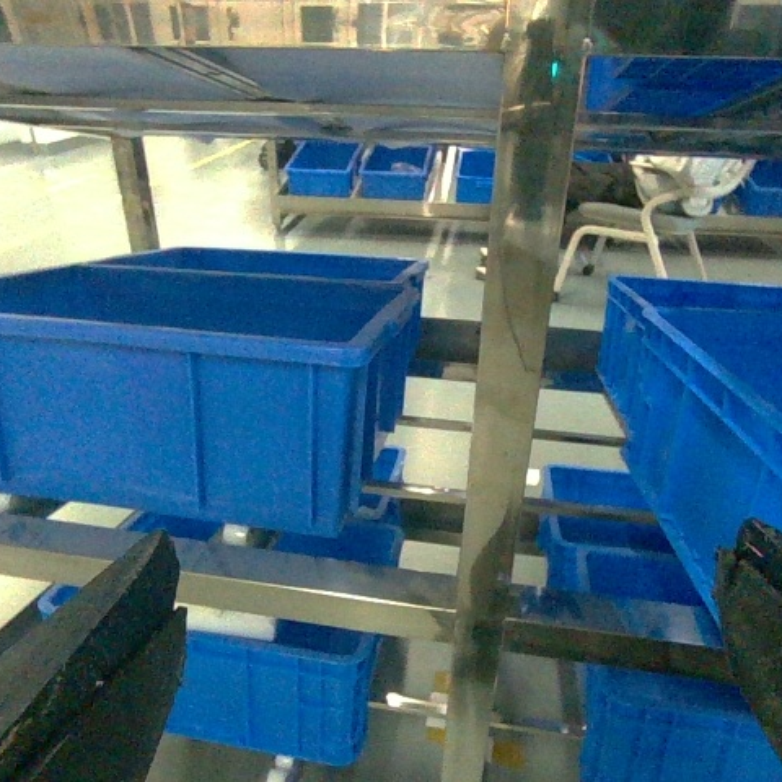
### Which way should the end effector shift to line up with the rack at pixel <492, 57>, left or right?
right

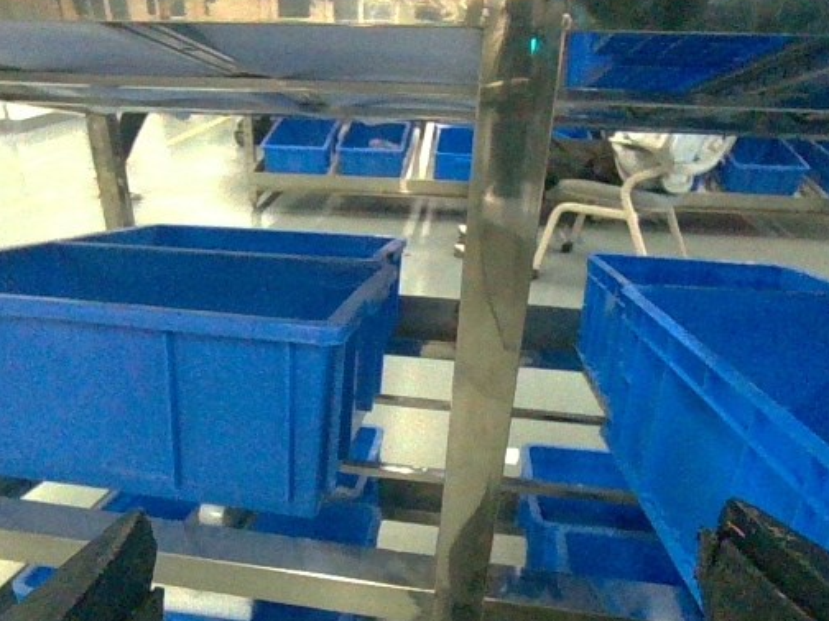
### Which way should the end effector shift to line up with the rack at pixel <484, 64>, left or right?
right

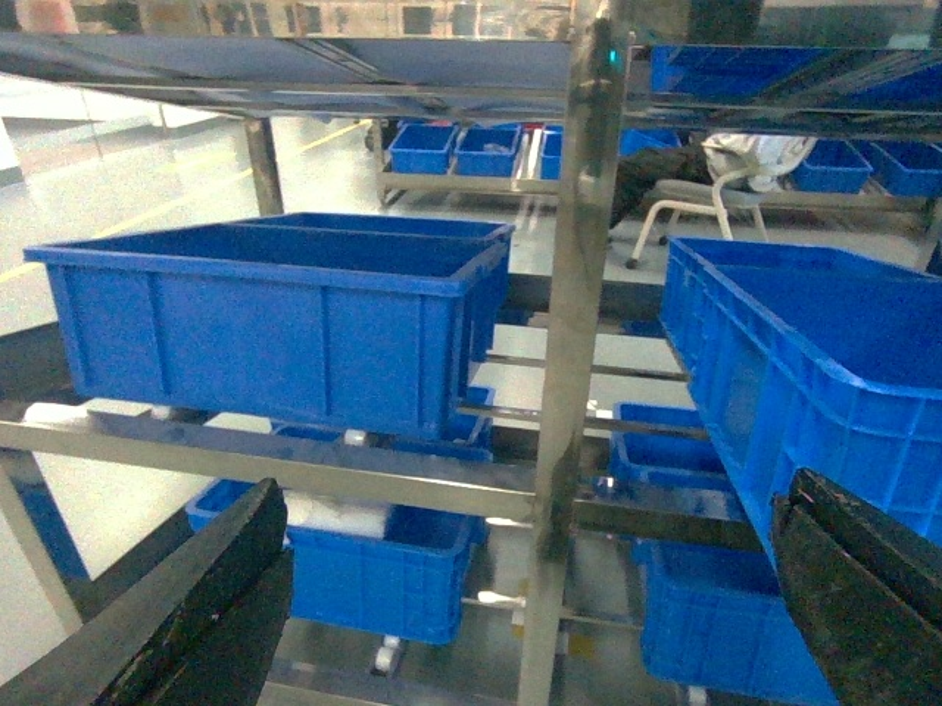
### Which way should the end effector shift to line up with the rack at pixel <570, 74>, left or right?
right

